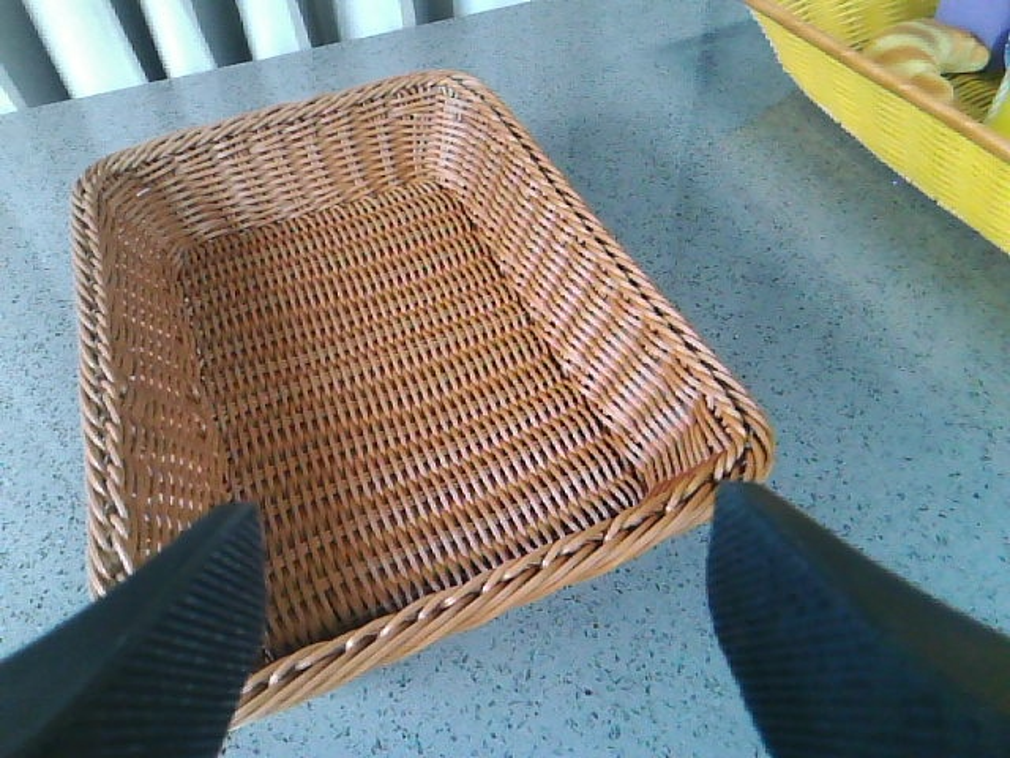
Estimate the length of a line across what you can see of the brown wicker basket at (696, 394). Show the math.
Actual span ~ 24.1 cm
Edge pixels: (88, 479), (624, 249)
Span in the image = sqrt((624 - 88)**2 + (479 - 249)**2) = 583 px
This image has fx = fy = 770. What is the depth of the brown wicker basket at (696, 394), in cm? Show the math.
Distance from the camera = focal length * actual span / span in the image = 770 * 24.1 / 583 = 31.8 cm
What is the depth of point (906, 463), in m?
0.352
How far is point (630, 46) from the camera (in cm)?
63.8
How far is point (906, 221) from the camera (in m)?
0.465
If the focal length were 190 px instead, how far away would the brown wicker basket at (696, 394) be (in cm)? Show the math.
Distance from the camera = focal length * actual span / span in the image = 190 * 24.1 / 583 = 7.9 cm
